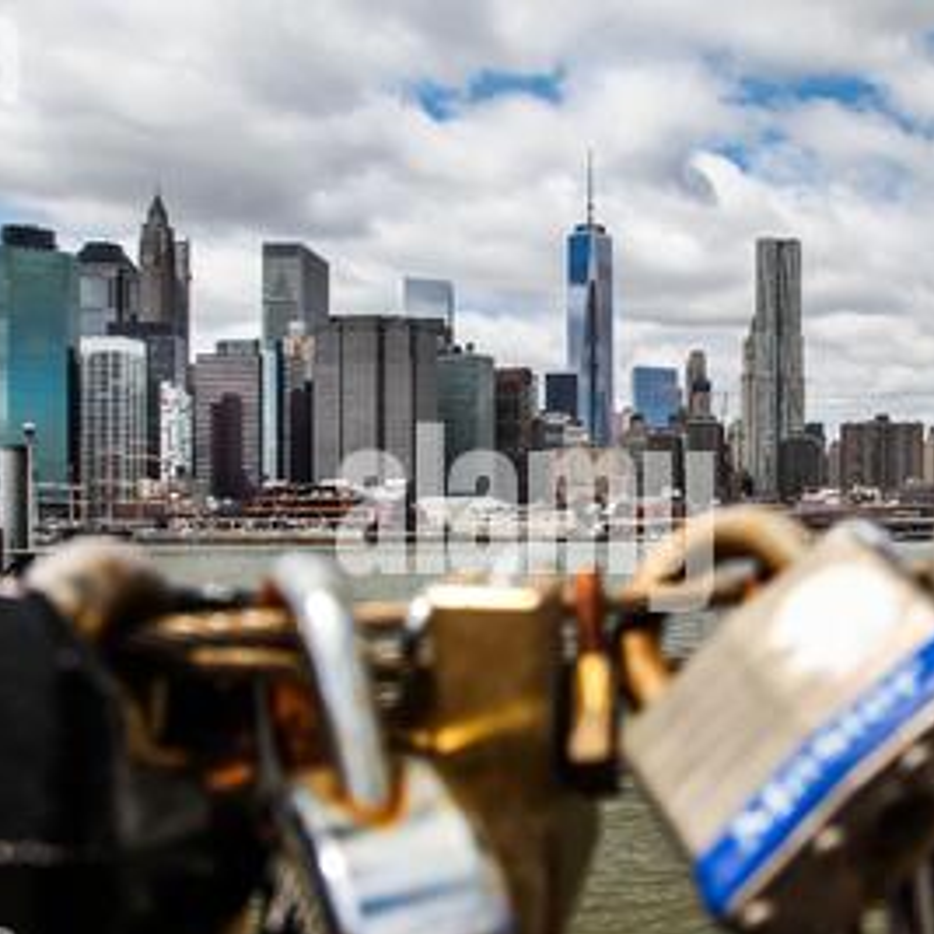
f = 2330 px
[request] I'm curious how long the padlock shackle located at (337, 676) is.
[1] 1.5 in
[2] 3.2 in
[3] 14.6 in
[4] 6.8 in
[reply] [1]
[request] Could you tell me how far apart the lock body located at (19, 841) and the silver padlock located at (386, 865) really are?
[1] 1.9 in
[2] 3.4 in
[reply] [1]
